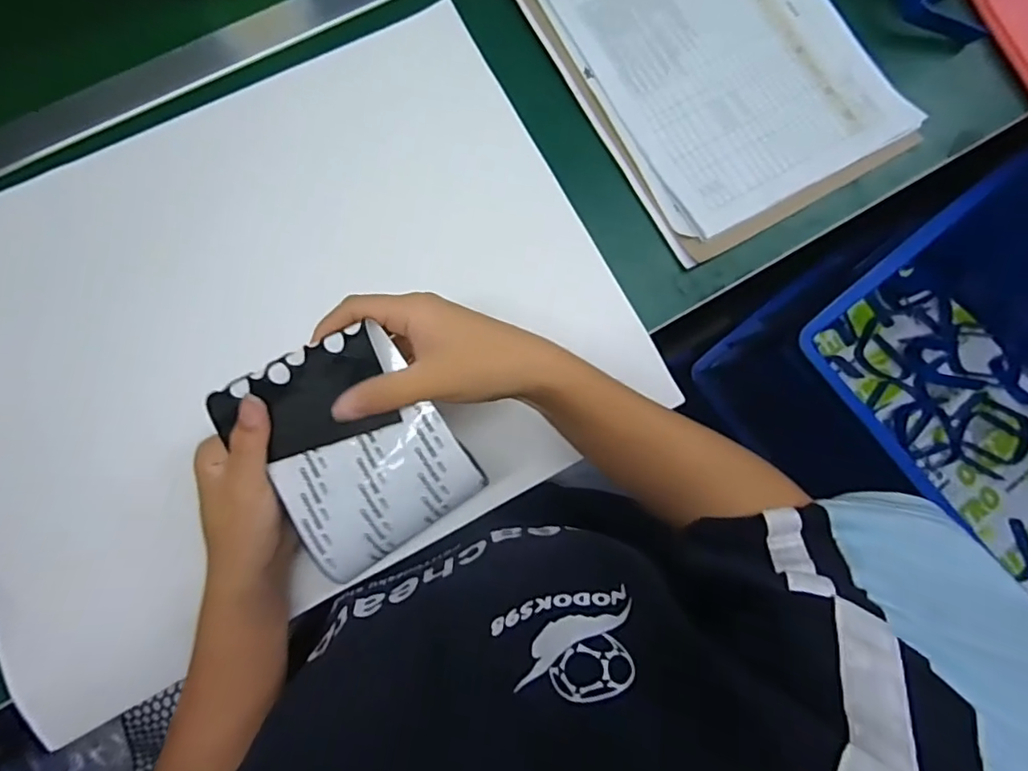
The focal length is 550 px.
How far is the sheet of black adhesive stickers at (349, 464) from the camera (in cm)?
30.1
